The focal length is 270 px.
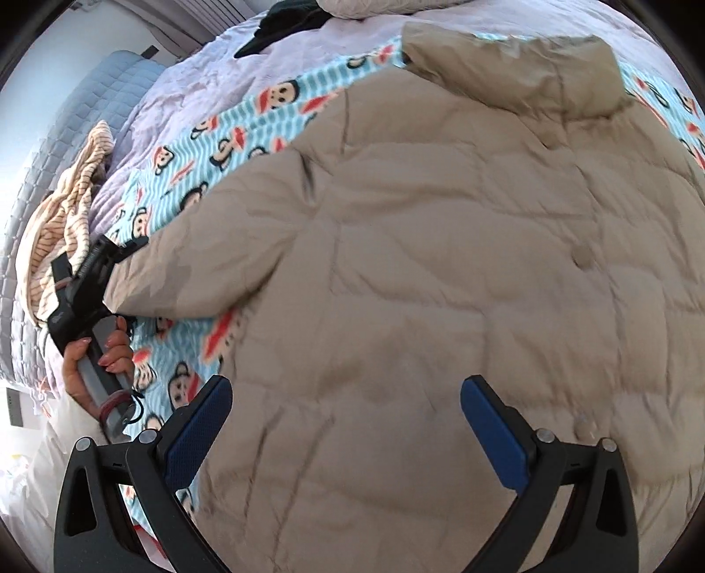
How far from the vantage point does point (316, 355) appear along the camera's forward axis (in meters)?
0.18

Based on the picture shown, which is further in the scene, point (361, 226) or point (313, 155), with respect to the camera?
point (313, 155)

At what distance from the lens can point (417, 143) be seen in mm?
183

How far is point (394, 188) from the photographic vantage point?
17.7cm

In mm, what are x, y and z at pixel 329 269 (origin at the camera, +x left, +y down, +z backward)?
(11, -21, -183)

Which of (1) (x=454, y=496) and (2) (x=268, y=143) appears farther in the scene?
(2) (x=268, y=143)

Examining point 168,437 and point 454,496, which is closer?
point 168,437

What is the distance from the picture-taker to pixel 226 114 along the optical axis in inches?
13.36

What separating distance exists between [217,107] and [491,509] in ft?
2.31

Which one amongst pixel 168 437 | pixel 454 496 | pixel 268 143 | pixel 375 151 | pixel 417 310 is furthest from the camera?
pixel 268 143

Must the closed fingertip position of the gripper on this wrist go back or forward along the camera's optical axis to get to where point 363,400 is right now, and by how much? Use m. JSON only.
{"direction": "forward", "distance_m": 0.025}

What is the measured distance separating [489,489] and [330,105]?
330 mm

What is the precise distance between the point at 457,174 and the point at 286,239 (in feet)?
0.45

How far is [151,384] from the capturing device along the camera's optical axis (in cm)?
29.6

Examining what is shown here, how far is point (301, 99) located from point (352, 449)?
1.312ft

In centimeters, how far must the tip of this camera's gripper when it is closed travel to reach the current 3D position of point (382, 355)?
3.7

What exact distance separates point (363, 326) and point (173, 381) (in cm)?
26.1

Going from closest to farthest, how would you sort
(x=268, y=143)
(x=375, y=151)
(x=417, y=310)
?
(x=417, y=310) → (x=375, y=151) → (x=268, y=143)

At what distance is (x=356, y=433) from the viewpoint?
14.7 centimetres

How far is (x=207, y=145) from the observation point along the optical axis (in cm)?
35.5

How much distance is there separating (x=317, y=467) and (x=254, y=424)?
60 mm

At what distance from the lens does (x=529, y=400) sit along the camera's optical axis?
0.375 feet

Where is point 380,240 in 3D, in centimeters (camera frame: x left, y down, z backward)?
(-2.2, -3.9, -17.1)

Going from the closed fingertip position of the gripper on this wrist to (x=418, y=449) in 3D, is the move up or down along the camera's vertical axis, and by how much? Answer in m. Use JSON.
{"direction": "down", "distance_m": 0.044}

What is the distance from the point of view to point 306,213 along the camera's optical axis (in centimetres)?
19.9

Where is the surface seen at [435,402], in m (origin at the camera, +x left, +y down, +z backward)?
(-0.049, 0.056, -0.135)

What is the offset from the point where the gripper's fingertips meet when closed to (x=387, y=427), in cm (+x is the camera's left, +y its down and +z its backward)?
(-2.2, 3.5, -1.1)
